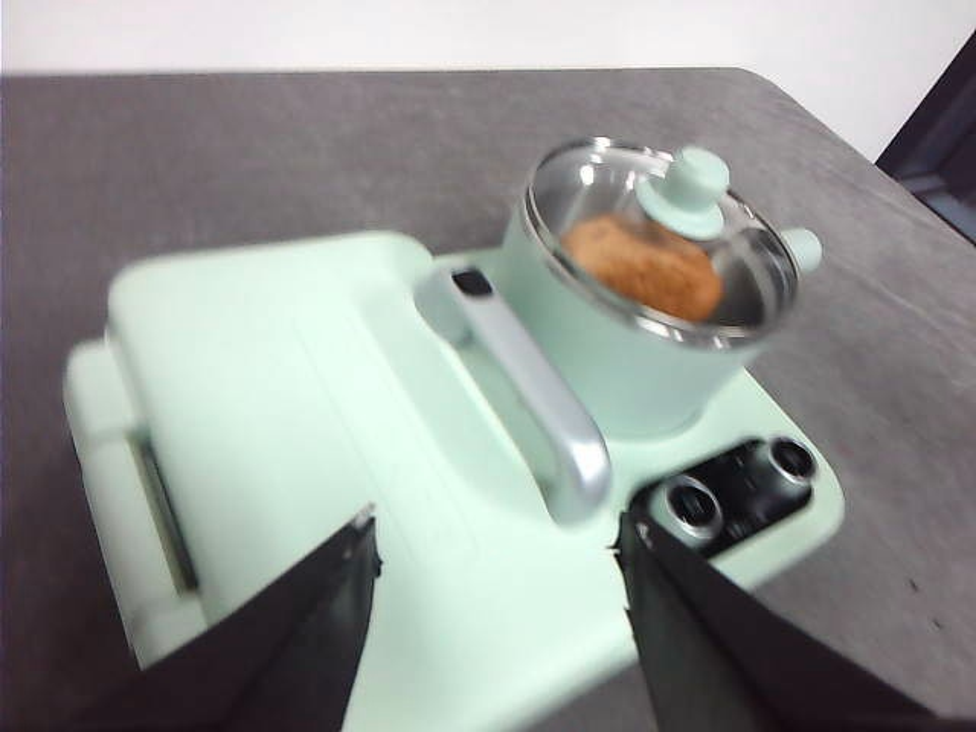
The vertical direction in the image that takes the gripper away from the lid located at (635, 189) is down.
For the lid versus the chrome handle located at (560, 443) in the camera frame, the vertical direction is up.
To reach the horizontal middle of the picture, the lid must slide left.
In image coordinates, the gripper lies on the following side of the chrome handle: left.
